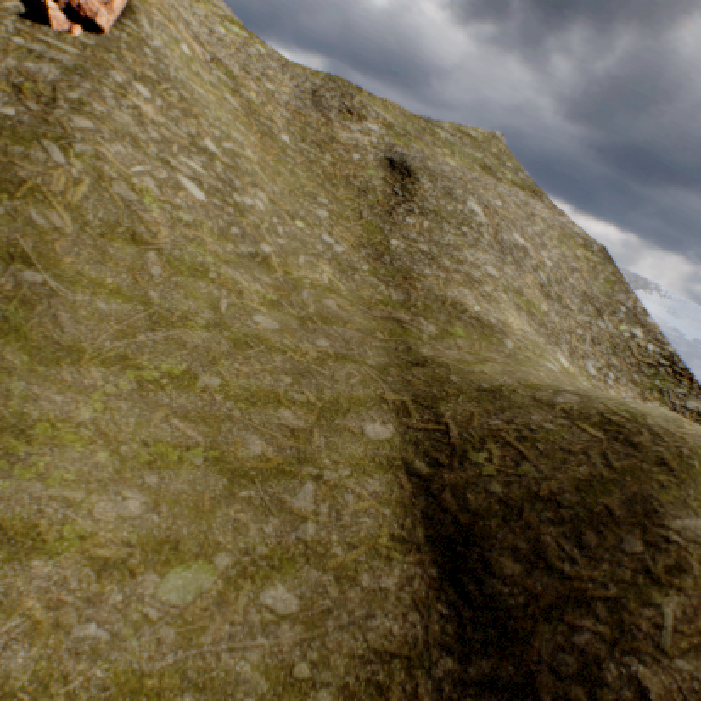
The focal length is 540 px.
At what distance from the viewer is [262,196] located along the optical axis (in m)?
30.5

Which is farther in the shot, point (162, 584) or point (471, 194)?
point (471, 194)

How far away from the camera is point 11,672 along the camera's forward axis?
11.3m

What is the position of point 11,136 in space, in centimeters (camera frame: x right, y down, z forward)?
(-1280, -808, 2158)

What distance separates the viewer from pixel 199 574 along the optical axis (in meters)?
14.1

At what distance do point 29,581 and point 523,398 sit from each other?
16.8 m

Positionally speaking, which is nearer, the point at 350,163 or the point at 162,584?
the point at 162,584

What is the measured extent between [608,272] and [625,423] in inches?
1435

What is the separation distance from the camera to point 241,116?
121 ft

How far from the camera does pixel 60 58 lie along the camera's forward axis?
26.3m

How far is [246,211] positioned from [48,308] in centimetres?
1274

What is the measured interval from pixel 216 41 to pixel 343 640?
44.6m

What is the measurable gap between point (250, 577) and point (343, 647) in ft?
9.96

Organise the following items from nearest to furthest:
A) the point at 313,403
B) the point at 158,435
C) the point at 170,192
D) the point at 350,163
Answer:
the point at 158,435 → the point at 313,403 → the point at 170,192 → the point at 350,163

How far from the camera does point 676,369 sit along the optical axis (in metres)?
42.7

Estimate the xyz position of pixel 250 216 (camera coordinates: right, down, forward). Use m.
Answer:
(-5.01, -6.80, 28.20)

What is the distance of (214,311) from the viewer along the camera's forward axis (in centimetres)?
2185

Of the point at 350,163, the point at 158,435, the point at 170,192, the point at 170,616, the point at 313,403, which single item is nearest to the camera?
the point at 170,616

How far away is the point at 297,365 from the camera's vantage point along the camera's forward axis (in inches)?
859

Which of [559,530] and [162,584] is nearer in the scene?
[162,584]

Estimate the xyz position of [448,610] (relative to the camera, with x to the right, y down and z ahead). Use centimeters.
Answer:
(273, 714, 1460)

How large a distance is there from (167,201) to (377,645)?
19.8m

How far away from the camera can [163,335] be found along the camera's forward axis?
19533 millimetres
